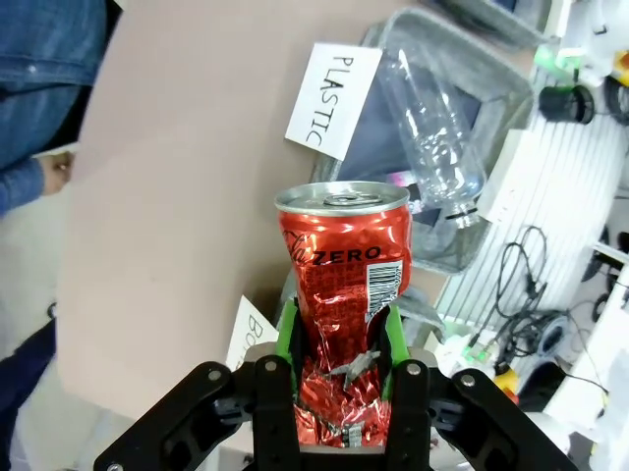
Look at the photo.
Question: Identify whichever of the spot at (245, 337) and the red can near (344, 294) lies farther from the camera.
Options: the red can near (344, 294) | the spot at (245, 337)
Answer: the spot at (245, 337)

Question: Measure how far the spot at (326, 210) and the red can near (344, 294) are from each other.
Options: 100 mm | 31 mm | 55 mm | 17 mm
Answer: 31 mm

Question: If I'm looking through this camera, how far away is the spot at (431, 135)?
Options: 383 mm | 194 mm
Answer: 383 mm

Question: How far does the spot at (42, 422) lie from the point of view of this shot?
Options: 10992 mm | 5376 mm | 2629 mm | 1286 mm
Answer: 1286 mm

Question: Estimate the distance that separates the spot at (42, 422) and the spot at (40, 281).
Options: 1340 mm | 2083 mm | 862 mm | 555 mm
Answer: 862 mm

